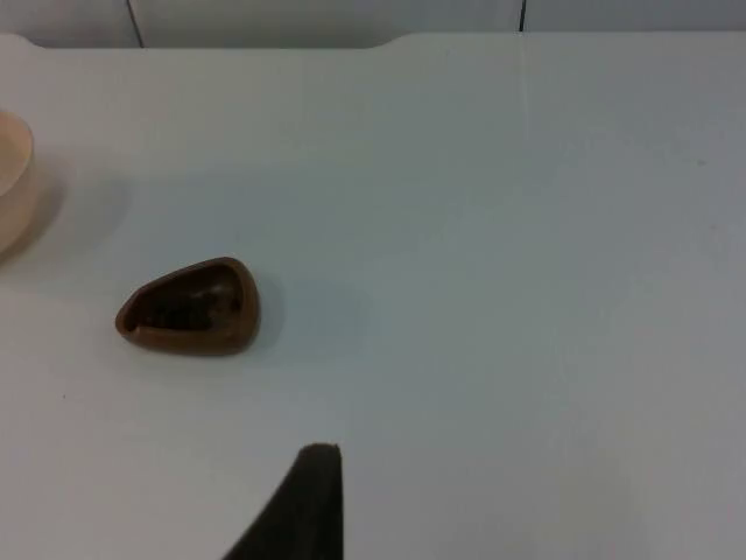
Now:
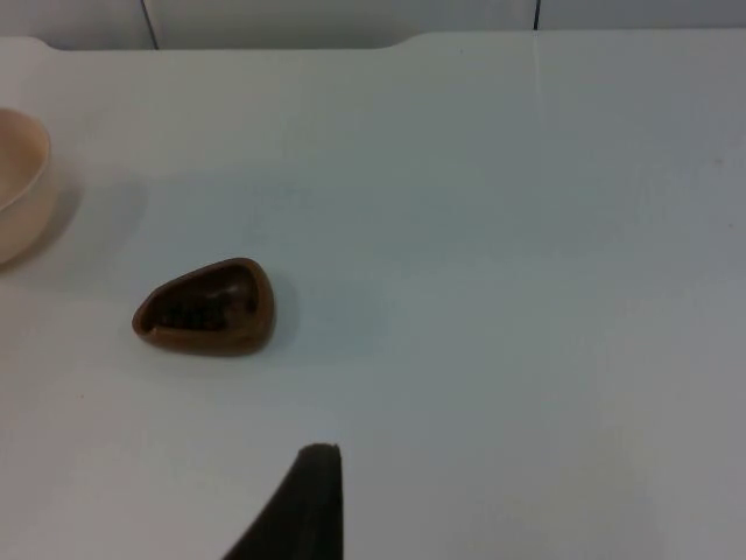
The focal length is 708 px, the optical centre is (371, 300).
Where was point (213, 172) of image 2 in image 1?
[199, 171]
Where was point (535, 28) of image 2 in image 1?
[521, 29]
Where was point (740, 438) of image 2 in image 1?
[726, 437]
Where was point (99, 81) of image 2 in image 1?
[84, 79]
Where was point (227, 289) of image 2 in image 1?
[212, 289]
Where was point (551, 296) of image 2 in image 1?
[538, 296]
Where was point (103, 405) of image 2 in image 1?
[84, 406]
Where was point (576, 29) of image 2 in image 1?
[563, 31]
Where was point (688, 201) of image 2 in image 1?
[674, 201]
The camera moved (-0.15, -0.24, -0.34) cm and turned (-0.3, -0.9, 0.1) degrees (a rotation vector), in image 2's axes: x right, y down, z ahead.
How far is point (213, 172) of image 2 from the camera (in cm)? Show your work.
Match in image 1: (199, 171)
Lens distortion: small
Without the rotation = (199, 171) rotated by (0.3, 0.9, -0.1) degrees = (210, 168)
Parallax in y = 168 - 172 = -4 px, too small to triangulate
Estimated depth: about 60.7 cm
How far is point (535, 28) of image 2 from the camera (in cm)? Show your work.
Match in image 1: (521, 29)
Lens distortion: small
Without the rotation = (521, 29) rotated by (0.3, 0.9, -0.1) degrees = (532, 24)
Parallax in y = 24 - 28 = -4 px, too small to triangulate
Estimated depth: about 72.7 cm
